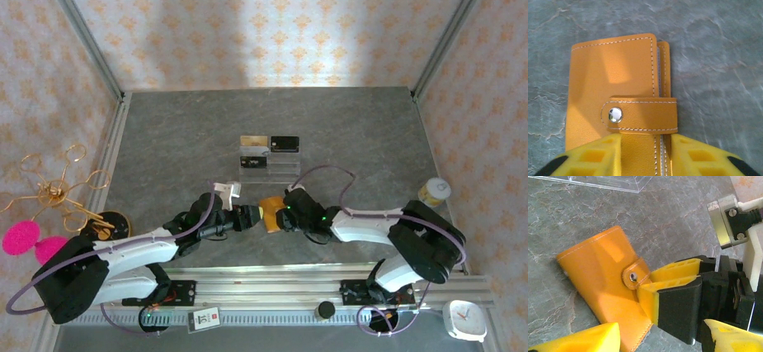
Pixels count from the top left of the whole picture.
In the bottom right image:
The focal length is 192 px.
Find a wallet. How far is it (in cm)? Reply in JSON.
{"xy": [604, 283], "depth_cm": 16.3}
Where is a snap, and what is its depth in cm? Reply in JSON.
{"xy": [633, 277], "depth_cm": 18.6}
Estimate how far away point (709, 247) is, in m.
0.368
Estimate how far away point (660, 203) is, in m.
0.293
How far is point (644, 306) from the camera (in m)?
0.179
